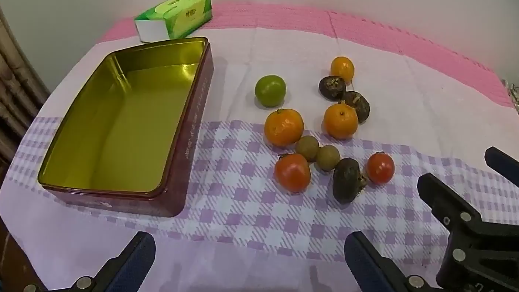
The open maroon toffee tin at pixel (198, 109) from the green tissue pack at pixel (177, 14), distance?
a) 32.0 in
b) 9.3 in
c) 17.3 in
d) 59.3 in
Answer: b
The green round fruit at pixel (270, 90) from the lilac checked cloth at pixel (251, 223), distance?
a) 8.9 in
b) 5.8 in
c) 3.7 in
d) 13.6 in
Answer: b
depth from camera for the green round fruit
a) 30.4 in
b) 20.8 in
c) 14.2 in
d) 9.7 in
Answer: d
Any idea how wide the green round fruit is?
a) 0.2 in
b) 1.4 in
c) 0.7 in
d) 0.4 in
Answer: b
